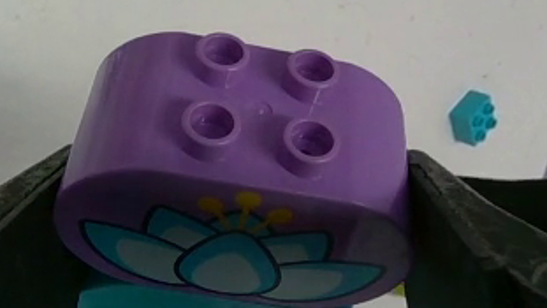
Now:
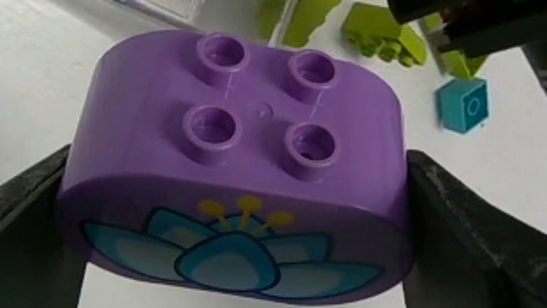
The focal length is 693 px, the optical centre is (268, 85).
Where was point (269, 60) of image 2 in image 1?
moved
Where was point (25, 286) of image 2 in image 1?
on the gripper
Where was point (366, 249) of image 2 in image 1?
on the gripper
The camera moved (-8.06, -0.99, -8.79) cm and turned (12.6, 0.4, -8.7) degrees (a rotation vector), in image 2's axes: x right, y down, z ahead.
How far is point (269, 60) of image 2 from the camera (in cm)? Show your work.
In image 1: it moved, so can't triangulate
Estimated depth ≈ 12.1 cm
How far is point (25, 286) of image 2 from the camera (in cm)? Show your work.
In image 1: it moves with the camera, so can't triangulate
Estimated depth ≈ 10.5 cm
